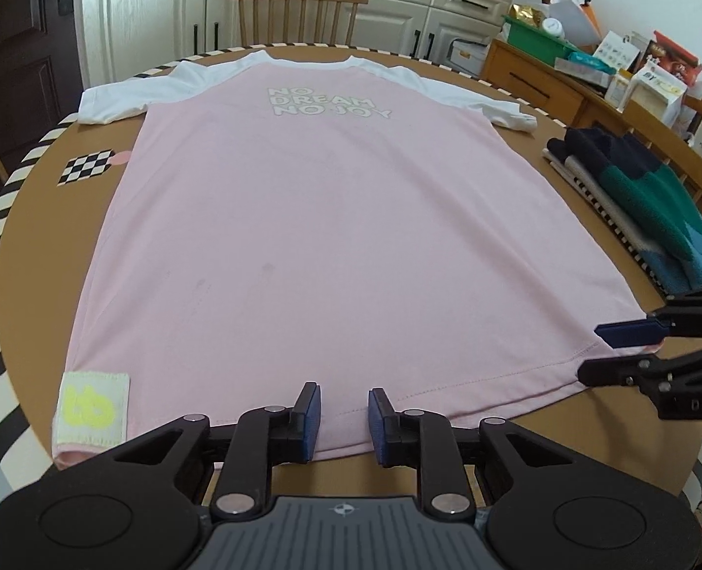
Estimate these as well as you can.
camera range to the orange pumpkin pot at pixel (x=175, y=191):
No orange pumpkin pot in view.
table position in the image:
(x=29, y=271)
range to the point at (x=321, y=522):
2.1 in.
